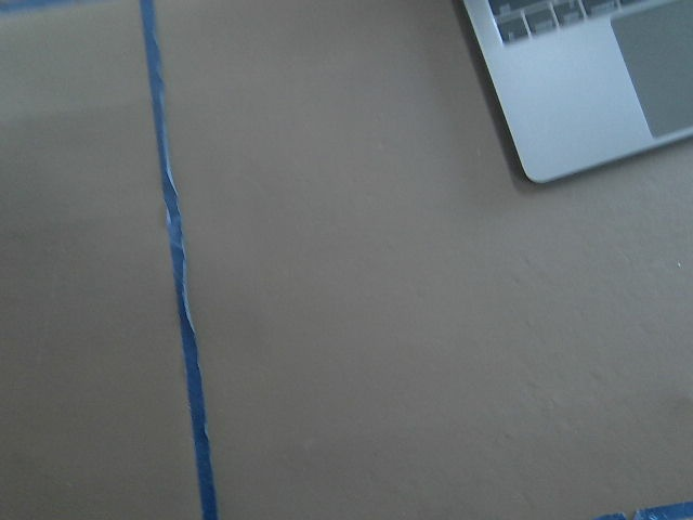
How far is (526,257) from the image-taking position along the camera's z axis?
324mm

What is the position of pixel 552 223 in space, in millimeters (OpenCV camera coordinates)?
(133, -25, 325)

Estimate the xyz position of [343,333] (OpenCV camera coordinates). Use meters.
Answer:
(-0.002, 0.045, 0.322)

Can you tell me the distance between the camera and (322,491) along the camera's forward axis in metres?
0.316

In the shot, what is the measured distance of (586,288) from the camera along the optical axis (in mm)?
323

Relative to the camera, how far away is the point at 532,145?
321mm

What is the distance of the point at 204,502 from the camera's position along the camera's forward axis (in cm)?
31.6

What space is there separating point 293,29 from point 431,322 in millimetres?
213

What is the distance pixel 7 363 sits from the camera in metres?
0.323

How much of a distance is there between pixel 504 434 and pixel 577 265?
117 mm

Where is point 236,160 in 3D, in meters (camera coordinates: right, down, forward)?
(-0.072, -0.067, 0.330)

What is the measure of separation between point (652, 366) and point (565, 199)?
4.69 inches

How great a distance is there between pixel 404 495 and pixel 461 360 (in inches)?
3.62

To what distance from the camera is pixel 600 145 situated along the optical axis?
32.0cm

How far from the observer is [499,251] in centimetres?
32.4

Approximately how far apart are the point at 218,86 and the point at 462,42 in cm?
16.4

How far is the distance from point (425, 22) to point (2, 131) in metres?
0.290

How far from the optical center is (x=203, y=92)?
33.3 cm
